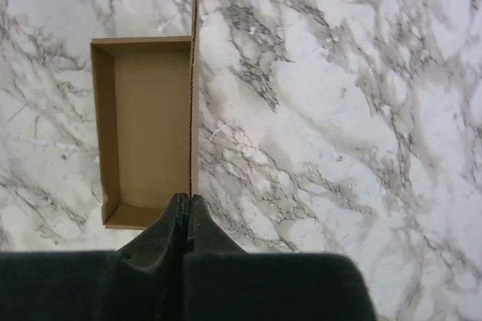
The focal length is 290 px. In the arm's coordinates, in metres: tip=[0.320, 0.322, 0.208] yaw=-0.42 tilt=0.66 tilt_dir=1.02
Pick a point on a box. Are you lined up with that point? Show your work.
Box: pixel (145, 83)
Going straight down, the gripper lands at: (181, 145)
Error right in the image ≈ -0.035 m
Error up in the image ≈ 0.066 m
Image right, in the arm's axes = (cos(yaw), sin(yaw)) = (cos(-0.42), sin(-0.42)) = (0.913, -0.408)
Image up, in the arm's axes = (-sin(yaw), cos(yaw)) = (0.408, 0.913)
Move = error right × image right + error up × image up = -0.035 × (0.913, -0.408) + 0.066 × (0.408, 0.913) = (-0.005, 0.075) m
Target = tip + move = (0.320, 0.322) + (-0.005, 0.075) = (0.315, 0.397) m
Distance to move = √((-0.005)² + 0.075²) = 0.075 m
Lined up (within 0.02 m)? 0.075 ≥ 0.02, so no
